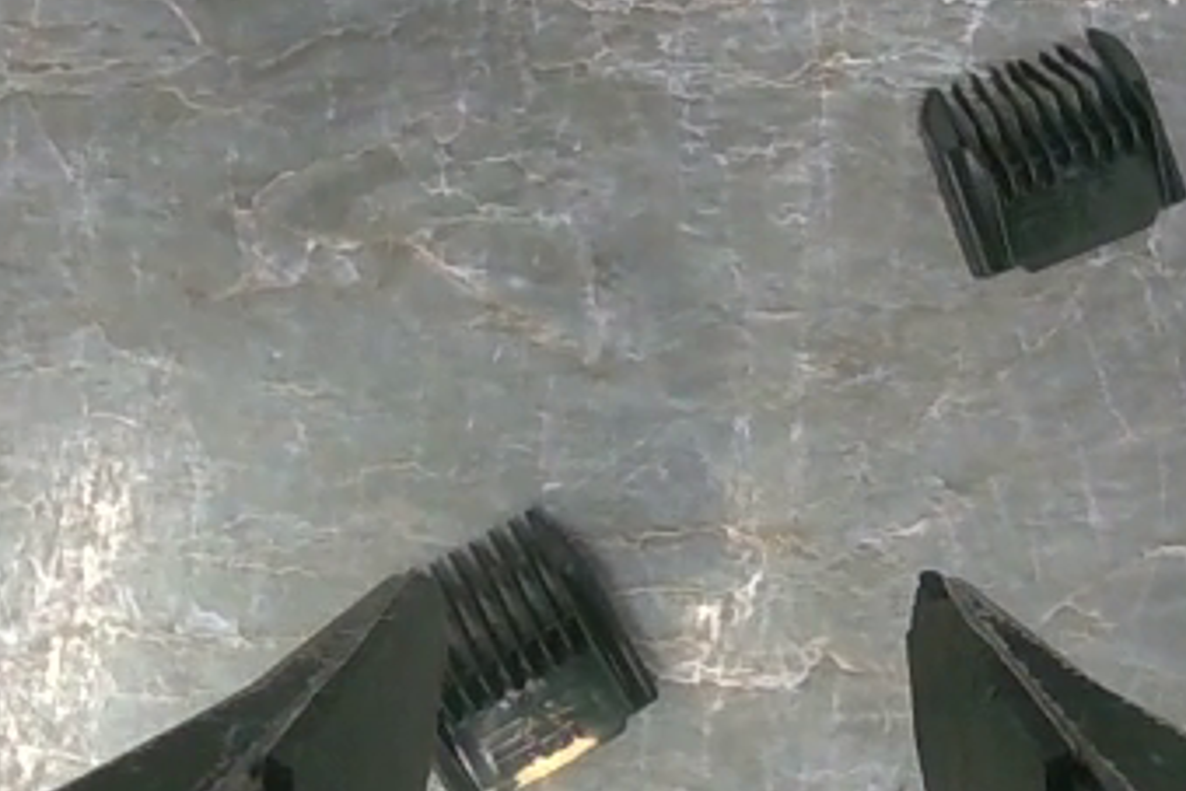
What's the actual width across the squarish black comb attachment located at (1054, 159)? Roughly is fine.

2 inches

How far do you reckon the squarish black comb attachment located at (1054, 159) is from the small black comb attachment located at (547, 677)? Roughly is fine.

6 inches

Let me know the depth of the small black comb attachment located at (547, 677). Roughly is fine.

11 inches

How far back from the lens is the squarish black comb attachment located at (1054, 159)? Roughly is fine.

11 inches

